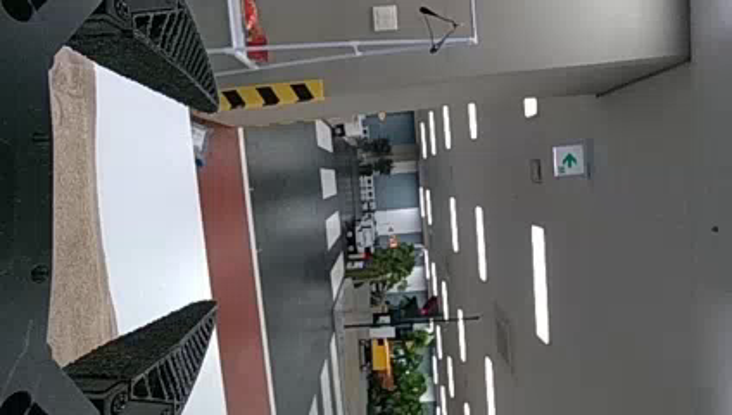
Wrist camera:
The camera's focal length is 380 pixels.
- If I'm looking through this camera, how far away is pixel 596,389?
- Approximately 3.10 m.
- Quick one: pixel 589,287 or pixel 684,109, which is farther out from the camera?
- Pixel 589,287.
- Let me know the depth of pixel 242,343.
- Approximately 2.84 m.
